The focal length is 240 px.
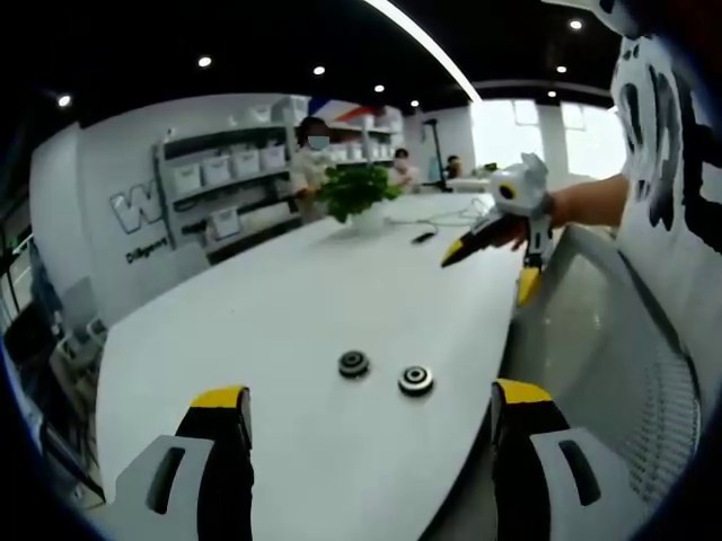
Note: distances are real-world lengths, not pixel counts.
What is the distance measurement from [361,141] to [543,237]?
372.9cm

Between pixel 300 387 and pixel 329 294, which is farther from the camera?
pixel 329 294

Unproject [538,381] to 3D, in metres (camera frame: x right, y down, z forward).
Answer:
(0.212, 0.130, 0.221)

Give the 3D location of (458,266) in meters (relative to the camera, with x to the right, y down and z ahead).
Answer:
(0.229, -0.026, 0.574)

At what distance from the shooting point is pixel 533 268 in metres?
0.273

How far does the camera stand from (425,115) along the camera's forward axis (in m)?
4.412

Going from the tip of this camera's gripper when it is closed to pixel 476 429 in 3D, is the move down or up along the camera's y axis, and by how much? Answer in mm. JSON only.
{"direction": "down", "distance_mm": 108}

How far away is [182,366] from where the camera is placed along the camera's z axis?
354 millimetres

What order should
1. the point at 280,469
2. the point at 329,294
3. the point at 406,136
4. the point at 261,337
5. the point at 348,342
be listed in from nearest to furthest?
the point at 280,469 → the point at 348,342 → the point at 261,337 → the point at 329,294 → the point at 406,136

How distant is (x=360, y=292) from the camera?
53.7 cm

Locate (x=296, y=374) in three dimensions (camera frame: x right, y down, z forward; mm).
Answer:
(-107, 147, 329)

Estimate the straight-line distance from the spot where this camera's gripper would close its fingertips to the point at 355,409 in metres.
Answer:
0.181

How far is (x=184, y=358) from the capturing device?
0.378 metres

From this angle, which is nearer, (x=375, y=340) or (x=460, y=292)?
(x=375, y=340)

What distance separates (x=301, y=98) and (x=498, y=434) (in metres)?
3.363

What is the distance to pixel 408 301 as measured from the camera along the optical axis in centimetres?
46.9

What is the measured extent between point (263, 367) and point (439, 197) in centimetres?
165.2

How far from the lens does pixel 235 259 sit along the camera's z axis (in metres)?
1.032

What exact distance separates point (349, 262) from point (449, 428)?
575 mm

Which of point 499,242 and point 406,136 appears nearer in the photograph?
point 499,242

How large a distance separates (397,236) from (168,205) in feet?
6.362

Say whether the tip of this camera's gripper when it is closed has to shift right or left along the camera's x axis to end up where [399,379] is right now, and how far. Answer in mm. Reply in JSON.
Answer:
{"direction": "right", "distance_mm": 36}

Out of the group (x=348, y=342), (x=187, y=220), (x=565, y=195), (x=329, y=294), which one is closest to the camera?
(x=565, y=195)

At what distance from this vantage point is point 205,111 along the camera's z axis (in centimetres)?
181.3

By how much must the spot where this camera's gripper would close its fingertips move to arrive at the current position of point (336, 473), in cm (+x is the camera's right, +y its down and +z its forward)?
(-3.5, 14.4, 6.8)

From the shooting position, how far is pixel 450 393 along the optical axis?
0.844ft

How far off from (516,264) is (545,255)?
29.7cm
